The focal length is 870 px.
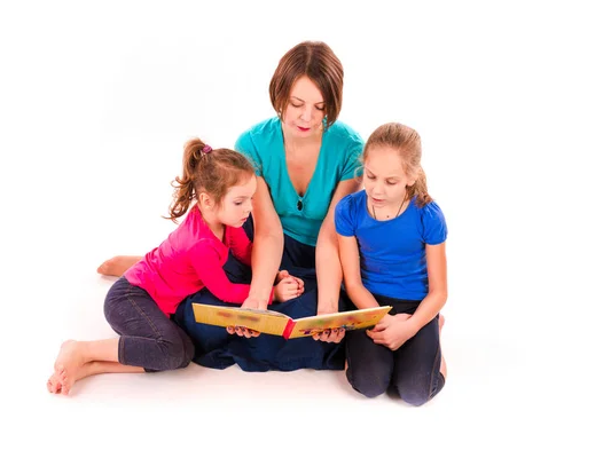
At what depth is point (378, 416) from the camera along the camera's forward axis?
2.87 m

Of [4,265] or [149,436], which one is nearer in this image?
[149,436]

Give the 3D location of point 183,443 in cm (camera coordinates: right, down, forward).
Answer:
(-38, 67, 270)

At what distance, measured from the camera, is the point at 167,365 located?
3019 millimetres

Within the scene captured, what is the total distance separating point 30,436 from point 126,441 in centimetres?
30

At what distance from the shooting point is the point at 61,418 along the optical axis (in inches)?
110

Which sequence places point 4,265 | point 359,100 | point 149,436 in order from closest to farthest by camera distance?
point 149,436 → point 4,265 → point 359,100

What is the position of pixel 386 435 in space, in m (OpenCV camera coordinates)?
(0.26, 0.66, 2.77)

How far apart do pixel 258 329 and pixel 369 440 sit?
0.53m

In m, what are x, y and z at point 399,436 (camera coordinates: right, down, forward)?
(0.30, 0.66, 2.77)

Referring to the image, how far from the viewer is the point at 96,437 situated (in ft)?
8.87

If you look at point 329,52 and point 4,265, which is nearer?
point 329,52

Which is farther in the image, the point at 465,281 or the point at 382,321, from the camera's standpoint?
the point at 465,281

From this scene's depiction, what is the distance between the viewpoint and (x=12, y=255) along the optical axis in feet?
12.5

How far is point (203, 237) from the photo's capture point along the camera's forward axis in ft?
10.1

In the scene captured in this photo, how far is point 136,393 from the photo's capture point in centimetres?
294

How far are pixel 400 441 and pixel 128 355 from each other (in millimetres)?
972

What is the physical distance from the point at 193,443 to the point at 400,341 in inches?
31.5

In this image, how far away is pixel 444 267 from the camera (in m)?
3.10

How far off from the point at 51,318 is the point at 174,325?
1.87 feet

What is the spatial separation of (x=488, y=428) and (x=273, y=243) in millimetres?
1043

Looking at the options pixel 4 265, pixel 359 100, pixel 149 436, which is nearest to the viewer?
pixel 149 436

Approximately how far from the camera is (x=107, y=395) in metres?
2.92
